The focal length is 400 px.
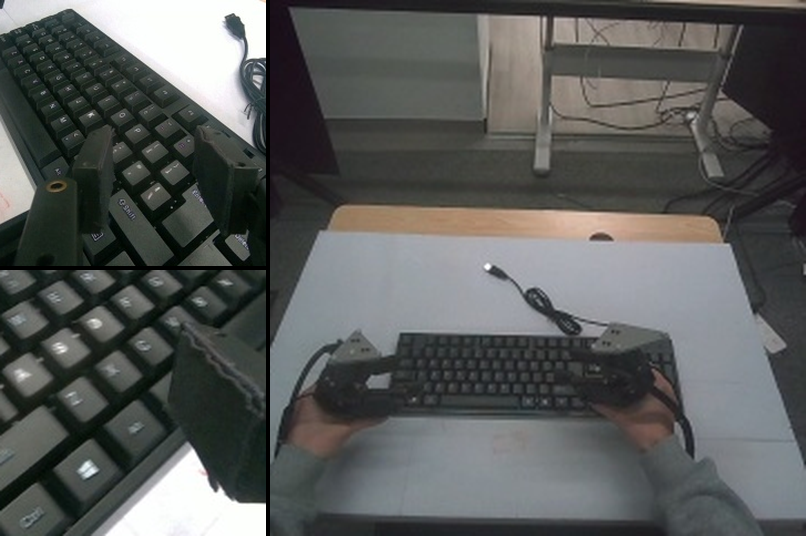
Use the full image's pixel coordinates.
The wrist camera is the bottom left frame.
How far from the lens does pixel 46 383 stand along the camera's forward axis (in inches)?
5.36

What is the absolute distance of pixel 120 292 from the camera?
0.166 m

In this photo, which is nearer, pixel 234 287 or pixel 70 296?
pixel 70 296

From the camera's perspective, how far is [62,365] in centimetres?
14.2

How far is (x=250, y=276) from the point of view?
196mm

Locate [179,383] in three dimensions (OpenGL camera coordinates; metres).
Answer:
(0.012, 0.005, -0.112)

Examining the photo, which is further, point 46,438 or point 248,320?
point 248,320

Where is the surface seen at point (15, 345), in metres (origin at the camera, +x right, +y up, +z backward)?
(-0.044, 0.021, -0.142)

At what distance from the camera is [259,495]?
0.094m

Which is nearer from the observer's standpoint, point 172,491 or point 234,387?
point 234,387

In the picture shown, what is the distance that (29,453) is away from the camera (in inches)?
4.91

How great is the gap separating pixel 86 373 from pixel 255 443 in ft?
0.251

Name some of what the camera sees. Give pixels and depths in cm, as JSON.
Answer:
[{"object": "keys", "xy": [130, 270], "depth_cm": 17.2}]

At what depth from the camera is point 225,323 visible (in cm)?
18.5

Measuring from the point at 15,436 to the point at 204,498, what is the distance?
7.7 centimetres

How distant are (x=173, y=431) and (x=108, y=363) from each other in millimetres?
34

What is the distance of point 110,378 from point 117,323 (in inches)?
0.99

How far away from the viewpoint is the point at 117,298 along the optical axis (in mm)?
164
